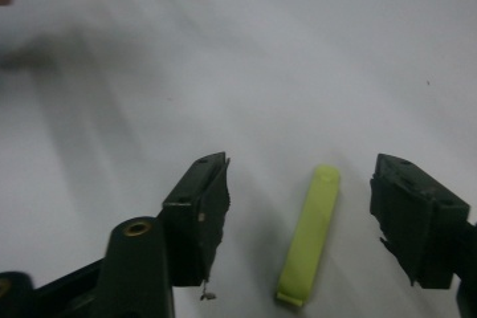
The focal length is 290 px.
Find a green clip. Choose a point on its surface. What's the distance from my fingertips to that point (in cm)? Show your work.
Where the fingertips would meet: at (294, 175), depth ≈ 11.2 cm
Green clip: at (310, 235), depth ≈ 12.4 cm
Forward = object depth - fingertip depth = 12.4 - 11.2 = 1.2 cm
Right of the fingertips ≈ 0.8 cm
Down from the fingertips ≈ 2.6 cm
Total distance = √(forward² + right² + down²) = √(1.2² + 0.8² + 2.6²) = 3.0 cm
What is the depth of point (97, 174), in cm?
14.9
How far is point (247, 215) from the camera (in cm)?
13.9
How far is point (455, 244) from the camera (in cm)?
7.0
